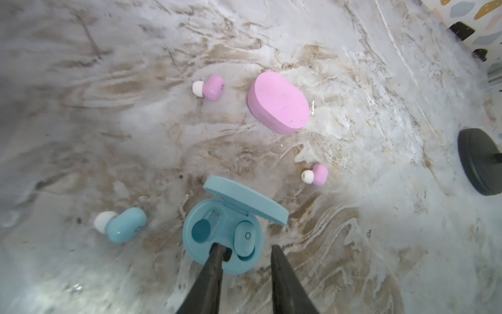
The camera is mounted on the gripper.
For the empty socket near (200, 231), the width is 1.4 cm.
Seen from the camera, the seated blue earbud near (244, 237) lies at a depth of 12.5 cm.
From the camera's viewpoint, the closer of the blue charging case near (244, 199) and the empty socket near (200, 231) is the blue charging case.
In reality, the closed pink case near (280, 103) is 5.8 cm wide.
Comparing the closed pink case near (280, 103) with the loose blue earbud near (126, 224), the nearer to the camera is the loose blue earbud.
